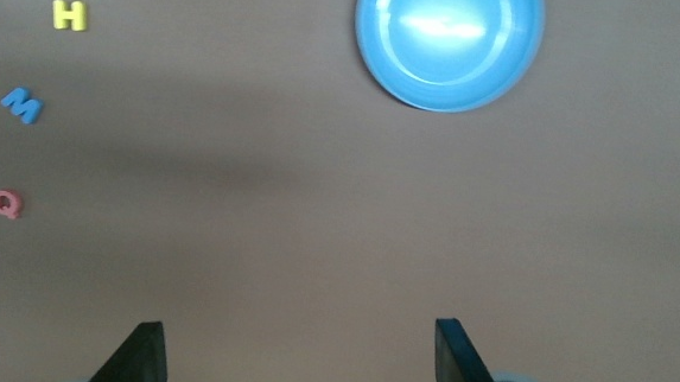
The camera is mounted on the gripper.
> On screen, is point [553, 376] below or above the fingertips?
below
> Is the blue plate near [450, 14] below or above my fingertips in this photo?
above
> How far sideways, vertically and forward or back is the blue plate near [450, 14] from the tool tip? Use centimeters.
right 14.7; up 17.8; forward 36.7
